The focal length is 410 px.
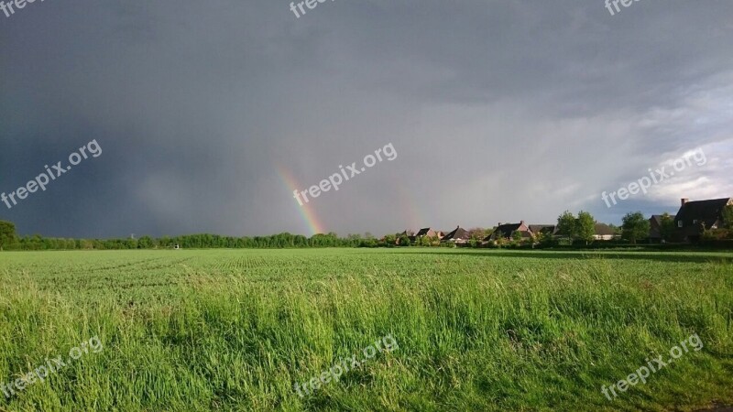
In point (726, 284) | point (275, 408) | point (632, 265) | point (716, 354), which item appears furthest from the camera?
point (632, 265)

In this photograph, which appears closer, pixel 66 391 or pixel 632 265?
pixel 66 391

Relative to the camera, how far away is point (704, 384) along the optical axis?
5270 millimetres

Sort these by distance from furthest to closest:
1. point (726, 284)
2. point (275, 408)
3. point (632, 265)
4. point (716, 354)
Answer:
point (632, 265) → point (726, 284) → point (716, 354) → point (275, 408)

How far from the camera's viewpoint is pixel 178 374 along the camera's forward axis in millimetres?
5922

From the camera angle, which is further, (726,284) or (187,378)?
(726,284)

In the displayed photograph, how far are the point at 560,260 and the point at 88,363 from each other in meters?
37.6

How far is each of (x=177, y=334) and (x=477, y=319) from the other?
5412 mm

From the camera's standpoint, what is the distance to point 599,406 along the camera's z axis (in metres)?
4.78

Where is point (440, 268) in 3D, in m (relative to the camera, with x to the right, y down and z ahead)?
(5.12, 4.36, 28.58)

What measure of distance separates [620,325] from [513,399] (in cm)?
423

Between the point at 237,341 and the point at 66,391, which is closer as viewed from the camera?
the point at 66,391

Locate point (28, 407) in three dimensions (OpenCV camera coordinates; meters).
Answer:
(-4.20, 2.52, 5.12)

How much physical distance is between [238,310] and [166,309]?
1.98 m

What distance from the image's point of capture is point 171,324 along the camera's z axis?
7.59 metres

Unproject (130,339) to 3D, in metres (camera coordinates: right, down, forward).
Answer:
(-3.99, 2.26, 6.96)

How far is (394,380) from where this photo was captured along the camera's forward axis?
5430 mm

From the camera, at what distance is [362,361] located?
6.19m

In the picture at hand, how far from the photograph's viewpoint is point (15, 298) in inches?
323

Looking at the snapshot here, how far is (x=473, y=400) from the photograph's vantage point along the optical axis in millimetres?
5012

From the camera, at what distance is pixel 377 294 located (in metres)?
8.63

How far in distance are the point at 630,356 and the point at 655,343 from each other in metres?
0.78

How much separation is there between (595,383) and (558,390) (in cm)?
64
